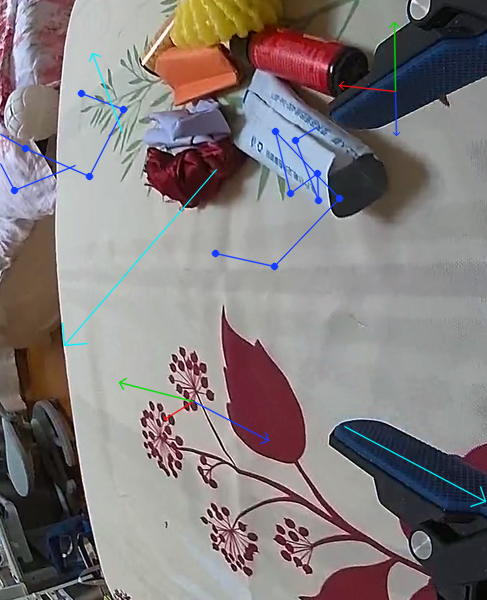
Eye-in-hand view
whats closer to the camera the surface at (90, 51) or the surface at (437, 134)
The surface at (437, 134).

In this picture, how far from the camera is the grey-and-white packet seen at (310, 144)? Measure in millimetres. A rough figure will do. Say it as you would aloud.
One hundred forty-four millimetres.

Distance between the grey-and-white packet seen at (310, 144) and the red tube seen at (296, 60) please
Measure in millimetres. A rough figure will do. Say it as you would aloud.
Forty millimetres.

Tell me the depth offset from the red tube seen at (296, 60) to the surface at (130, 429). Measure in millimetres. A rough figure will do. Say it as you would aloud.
One hundred sixty-eight millimetres.

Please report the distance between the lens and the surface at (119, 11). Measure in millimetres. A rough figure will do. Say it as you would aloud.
Two hundred eighty-five millimetres.

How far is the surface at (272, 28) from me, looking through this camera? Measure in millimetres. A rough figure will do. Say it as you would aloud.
One hundred fifty-seven millimetres.

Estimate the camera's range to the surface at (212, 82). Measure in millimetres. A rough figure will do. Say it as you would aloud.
One hundred ninety-nine millimetres.

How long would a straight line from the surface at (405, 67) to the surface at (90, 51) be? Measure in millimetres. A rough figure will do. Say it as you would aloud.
Three hundred fifty-six millimetres.

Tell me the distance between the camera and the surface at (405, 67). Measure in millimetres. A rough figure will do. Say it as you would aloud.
Seventy-six millimetres.

